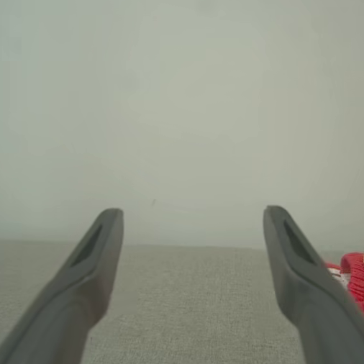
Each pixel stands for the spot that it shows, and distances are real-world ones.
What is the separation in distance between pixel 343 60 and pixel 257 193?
0.224 metres

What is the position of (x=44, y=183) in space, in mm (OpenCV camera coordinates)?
(-231, 2, 611)

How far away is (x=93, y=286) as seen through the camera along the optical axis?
0.083 m

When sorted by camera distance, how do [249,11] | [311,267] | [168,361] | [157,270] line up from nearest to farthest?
[311,267] < [168,361] < [157,270] < [249,11]

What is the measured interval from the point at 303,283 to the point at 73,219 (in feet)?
1.936

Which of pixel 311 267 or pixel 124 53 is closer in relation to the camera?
pixel 311 267

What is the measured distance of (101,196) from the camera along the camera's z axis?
1.976ft

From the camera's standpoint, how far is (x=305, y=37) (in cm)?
48.1

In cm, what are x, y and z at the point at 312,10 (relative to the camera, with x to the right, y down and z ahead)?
(17.4, -22.8, 47.0)

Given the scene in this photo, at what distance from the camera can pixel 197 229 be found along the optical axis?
59.5cm

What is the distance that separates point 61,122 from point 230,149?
10.58 inches

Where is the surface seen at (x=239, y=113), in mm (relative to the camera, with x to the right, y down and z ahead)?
(86, -102, 527)

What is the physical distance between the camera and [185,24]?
503mm

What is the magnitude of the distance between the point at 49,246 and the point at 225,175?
0.902 feet

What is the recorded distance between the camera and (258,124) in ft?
1.727

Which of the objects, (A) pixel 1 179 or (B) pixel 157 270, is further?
(A) pixel 1 179

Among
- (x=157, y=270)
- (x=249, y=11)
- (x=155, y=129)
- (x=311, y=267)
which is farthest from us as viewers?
(x=155, y=129)

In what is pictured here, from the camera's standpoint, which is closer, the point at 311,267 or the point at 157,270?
the point at 311,267

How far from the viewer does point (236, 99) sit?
52.1 centimetres

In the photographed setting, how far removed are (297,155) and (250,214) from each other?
119 millimetres

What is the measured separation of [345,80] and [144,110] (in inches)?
11.59

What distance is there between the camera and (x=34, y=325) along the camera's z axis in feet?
0.226

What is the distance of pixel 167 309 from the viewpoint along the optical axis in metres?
0.314
